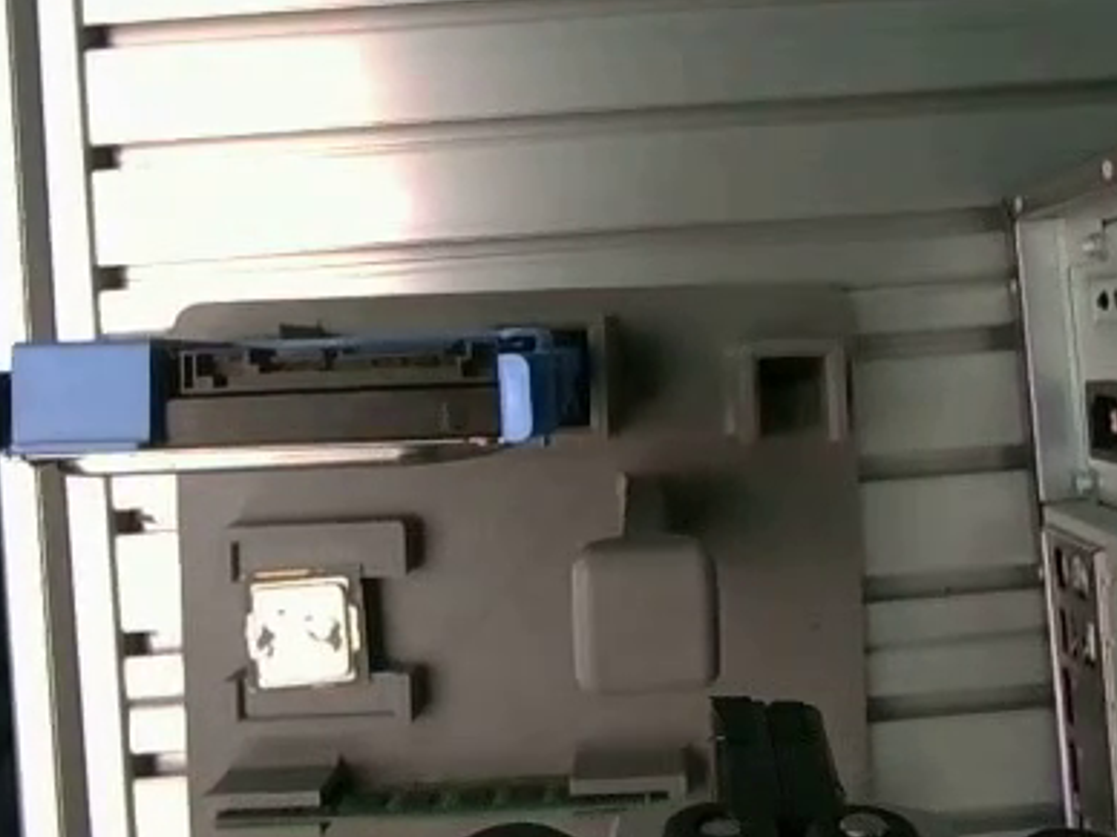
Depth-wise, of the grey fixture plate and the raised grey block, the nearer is the raised grey block.
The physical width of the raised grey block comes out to 29 mm.
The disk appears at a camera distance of 217 mm.
